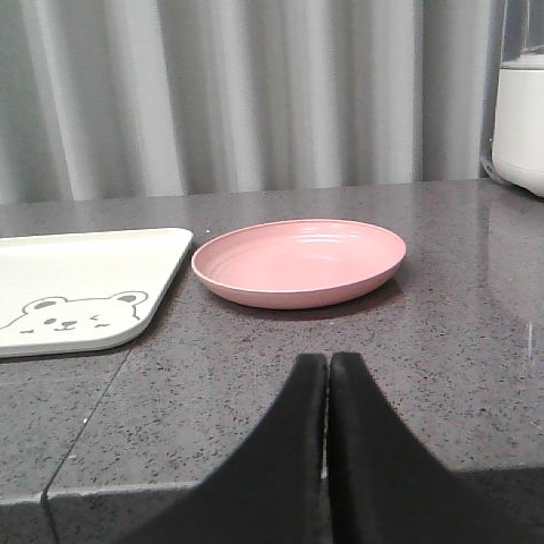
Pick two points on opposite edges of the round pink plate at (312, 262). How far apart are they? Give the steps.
True size ≈ 18.3 cm
Endpoints: (193, 269), (401, 258)
Apparent size = √((401 - 193)² + (269 - 258)²) = 208 px
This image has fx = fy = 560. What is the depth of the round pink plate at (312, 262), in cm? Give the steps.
Distance = focal length · true size / apparent size = 560 · 18.3 / 208 = 49.3 cm
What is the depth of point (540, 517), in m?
0.29
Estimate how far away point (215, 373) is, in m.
0.38
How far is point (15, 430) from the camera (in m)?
0.33
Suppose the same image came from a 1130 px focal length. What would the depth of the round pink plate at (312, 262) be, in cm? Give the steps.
Distance = focal length · true size / apparent size = 1130 · 18.3 / 208 = 99.4 cm
